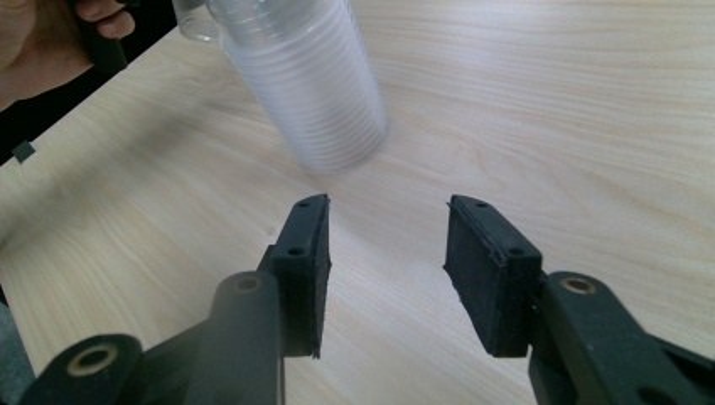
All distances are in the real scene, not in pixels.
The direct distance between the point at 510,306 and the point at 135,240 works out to 276 millimeters.
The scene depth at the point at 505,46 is 256 millimeters.
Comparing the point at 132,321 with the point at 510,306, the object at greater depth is the point at 132,321.
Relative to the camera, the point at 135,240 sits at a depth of 267 millimeters.
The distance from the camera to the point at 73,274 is 269 millimeters.
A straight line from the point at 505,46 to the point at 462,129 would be 82 millimeters long.
